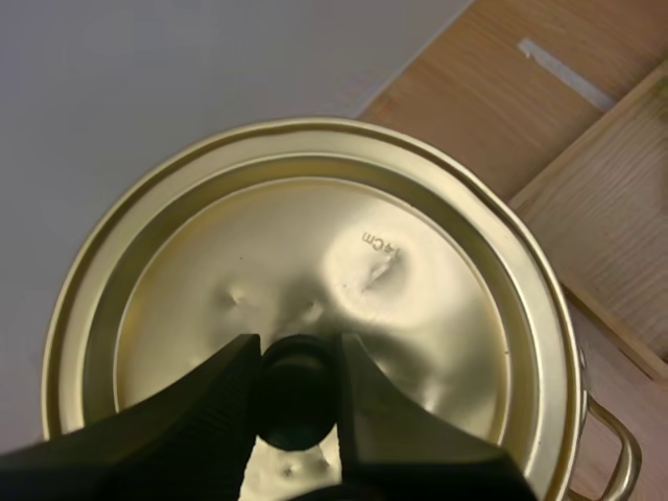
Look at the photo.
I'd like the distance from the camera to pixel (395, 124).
37.5 centimetres or so.

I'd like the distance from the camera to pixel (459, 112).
36.1 centimetres or so.

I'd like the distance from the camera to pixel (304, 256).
14.3 centimetres or so.

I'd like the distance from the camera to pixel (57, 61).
38.8 centimetres or so.

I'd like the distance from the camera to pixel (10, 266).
34.5 centimetres or so.

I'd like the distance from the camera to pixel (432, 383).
13.9 centimetres or so.

